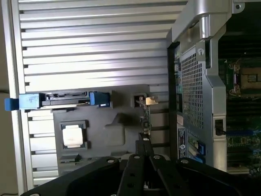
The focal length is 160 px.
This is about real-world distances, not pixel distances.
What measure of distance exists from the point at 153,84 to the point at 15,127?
0.321 metres

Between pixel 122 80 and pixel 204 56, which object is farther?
pixel 122 80

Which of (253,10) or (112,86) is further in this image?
(112,86)

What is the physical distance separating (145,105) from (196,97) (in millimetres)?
82

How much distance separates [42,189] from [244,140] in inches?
15.95

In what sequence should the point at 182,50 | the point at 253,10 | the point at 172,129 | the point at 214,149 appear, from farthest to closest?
1. the point at 172,129
2. the point at 182,50
3. the point at 253,10
4. the point at 214,149

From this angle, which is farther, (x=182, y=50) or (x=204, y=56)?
(x=182, y=50)

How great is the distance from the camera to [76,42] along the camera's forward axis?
0.350 m

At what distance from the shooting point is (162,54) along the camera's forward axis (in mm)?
350

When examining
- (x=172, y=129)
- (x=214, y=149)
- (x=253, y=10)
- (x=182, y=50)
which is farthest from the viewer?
(x=172, y=129)

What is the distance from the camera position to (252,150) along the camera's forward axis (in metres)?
0.351

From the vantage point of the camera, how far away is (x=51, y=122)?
35.6 cm

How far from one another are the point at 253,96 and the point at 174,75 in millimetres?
180

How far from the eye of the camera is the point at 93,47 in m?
0.351

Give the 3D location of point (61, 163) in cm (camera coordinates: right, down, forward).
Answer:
(-14.2, 13.2, 32.9)

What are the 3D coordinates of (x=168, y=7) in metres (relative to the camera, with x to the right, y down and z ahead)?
(0.084, -0.201, 0.347)

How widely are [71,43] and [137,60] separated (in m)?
0.150

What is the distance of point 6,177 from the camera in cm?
118.5

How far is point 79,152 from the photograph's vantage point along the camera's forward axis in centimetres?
35.2

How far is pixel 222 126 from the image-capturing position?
7.59 inches

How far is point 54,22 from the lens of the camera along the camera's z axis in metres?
0.348

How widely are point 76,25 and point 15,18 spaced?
0.133m

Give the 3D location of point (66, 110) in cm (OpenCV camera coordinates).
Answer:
(-13.2, 2.1, 33.0)
